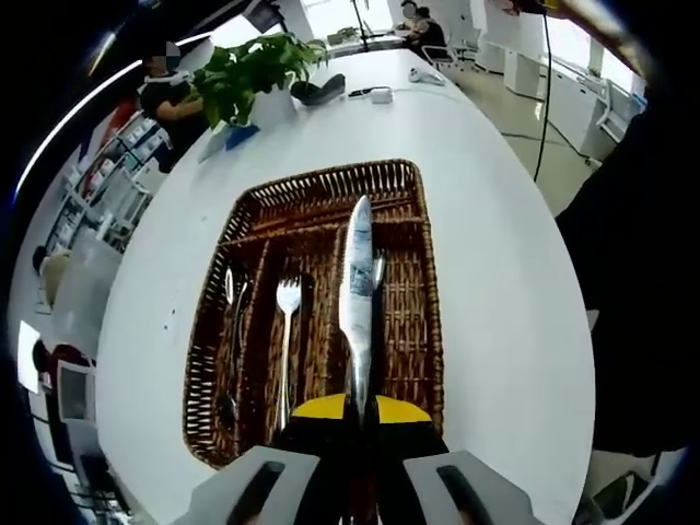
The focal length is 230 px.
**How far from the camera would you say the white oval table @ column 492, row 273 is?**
0.219 m.

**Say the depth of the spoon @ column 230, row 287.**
0.253 m.

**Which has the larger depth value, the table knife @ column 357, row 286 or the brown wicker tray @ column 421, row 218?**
The brown wicker tray.

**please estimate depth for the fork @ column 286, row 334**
0.222 m.

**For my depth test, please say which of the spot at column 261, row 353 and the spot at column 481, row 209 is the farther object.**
The spot at column 481, row 209.

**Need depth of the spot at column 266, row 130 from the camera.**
0.512 m.

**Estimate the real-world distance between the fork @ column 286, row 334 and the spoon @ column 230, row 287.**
0.103 m.

